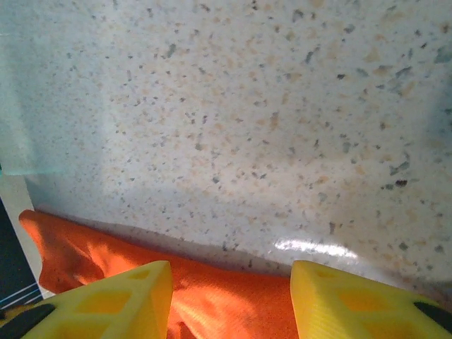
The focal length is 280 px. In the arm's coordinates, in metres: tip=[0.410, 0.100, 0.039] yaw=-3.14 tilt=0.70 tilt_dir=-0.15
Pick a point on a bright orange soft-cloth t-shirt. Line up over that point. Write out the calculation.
Bright orange soft-cloth t-shirt: pixel (217, 304)
Where the gripper would land: (276, 236)
Error right in the picture ≈ -0.026 m
Error up in the picture ≈ -0.046 m
Picture right, in the arm's axes = (cos(yaw), sin(yaw)) = (cos(-3.14), sin(-3.14)) = (-1.000, -0.002)
Picture up, in the arm's axes = (-sin(yaw), cos(yaw)) = (0.002, -1.000)
Move = error right * picture right + error up * picture up = -0.026 * (-1.000, -0.002) + (-0.046) * (0.002, -1.000) = (0.026, 0.046) m
Goal = tip + move = (0.410, 0.100) + (0.026, 0.046) = (0.436, 0.146) m
Distance to move = sqrt(0.026^2 + 0.046^2) = 0.053 m
Lined up before moving (within 0.02 m)? 0.053 >= 0.02, so no
